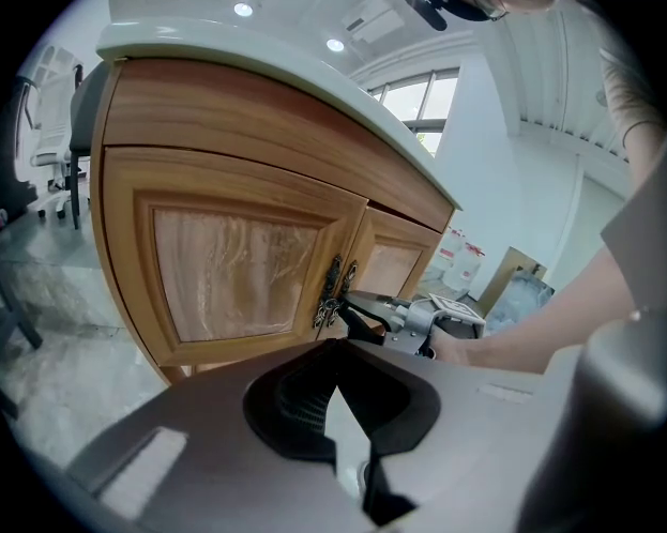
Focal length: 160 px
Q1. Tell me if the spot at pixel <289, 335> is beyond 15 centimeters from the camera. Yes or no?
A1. Yes.

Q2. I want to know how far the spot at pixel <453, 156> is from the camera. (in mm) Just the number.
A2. 2026

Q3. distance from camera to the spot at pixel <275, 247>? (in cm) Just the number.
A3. 16.9

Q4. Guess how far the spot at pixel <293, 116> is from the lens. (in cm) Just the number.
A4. 10.3

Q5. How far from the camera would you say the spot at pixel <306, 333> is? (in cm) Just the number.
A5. 26.9

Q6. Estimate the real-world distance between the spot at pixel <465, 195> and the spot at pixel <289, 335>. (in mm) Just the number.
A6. 2998

